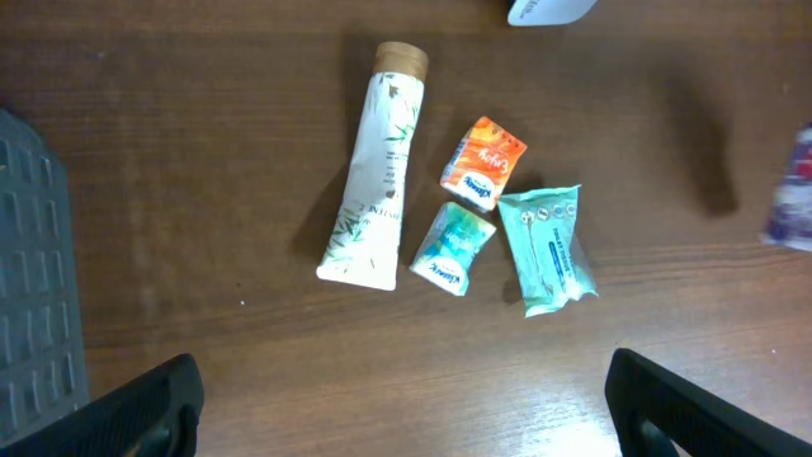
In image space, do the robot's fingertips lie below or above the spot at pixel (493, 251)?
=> below
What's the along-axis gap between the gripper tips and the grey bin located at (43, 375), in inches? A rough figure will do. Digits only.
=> 5
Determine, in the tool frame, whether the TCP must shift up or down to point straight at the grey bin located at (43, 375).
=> down
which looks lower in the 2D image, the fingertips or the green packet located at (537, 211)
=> the fingertips
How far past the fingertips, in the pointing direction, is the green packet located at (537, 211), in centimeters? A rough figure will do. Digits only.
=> 28
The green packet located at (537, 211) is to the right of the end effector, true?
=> yes
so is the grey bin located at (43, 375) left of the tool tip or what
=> yes
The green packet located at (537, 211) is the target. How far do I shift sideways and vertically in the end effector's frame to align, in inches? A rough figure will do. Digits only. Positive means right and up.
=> [5, -3]
